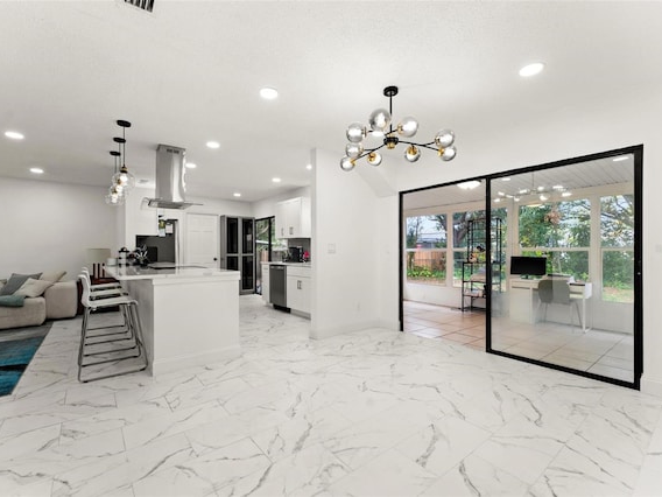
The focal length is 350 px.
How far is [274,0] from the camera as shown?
1.90 m

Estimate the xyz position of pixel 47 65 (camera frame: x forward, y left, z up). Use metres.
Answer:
(2.48, 2.04, 1.31)

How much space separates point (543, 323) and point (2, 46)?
207 inches

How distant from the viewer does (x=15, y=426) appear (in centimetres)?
230

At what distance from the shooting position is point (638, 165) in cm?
297

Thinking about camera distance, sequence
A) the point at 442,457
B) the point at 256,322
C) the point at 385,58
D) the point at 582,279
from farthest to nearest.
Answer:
the point at 256,322, the point at 582,279, the point at 385,58, the point at 442,457

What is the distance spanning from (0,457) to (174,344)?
4.78 feet

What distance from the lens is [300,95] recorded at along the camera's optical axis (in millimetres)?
2989

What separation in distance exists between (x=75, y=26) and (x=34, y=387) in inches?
111

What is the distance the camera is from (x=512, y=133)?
3.74 meters

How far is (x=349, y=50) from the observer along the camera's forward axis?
2.34m

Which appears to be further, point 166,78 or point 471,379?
point 471,379

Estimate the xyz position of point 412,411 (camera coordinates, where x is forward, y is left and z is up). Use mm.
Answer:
(2579, -591, -1192)

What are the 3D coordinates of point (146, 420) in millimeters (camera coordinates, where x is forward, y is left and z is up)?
(2393, 1279, -1189)

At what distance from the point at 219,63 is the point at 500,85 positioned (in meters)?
2.17

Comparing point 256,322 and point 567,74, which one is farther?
point 256,322

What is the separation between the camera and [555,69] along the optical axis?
2.57 m

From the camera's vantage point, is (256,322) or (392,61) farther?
(256,322)

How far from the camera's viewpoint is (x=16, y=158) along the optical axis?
15.7 feet

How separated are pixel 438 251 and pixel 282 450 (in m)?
6.70

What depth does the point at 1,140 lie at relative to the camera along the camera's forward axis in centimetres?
405

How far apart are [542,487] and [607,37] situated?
2637 mm

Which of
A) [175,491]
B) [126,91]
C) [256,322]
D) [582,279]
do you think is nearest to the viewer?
[175,491]
